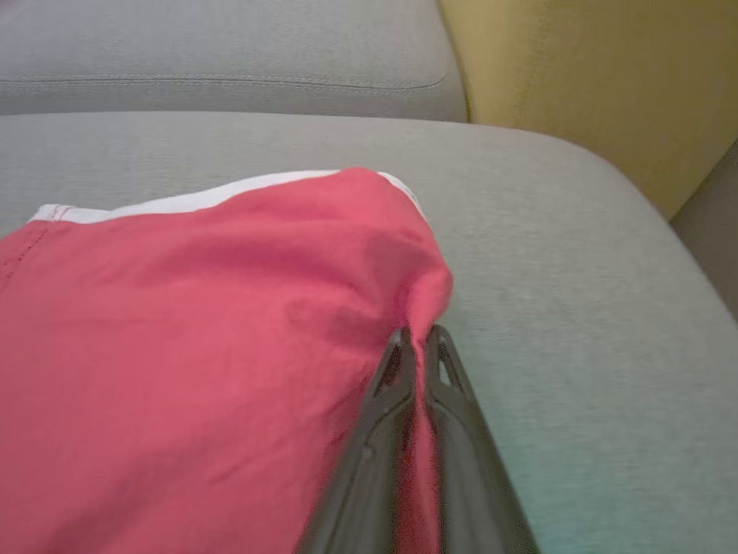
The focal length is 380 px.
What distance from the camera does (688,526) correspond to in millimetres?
122

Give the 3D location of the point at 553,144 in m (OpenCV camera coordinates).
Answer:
(0.163, -0.118, 0.327)

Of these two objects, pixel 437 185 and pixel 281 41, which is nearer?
pixel 437 185

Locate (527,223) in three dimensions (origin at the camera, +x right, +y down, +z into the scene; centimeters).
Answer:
(10.2, -3.5, 23.6)

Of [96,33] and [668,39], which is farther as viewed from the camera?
[96,33]

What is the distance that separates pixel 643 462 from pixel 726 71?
16.52 inches

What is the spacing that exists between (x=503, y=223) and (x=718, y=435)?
15.6 cm

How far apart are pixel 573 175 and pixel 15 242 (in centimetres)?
34.4

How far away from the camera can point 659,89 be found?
1.161ft

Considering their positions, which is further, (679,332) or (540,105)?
(540,105)

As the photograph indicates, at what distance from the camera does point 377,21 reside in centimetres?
52.5

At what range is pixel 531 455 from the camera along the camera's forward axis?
138mm

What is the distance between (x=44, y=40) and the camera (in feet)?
1.522

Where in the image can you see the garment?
[152, 345]

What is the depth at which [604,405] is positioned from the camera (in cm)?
15.3

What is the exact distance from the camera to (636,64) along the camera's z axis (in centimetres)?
33.8

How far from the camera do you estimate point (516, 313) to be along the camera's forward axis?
18.4 cm

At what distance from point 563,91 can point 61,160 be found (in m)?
0.417
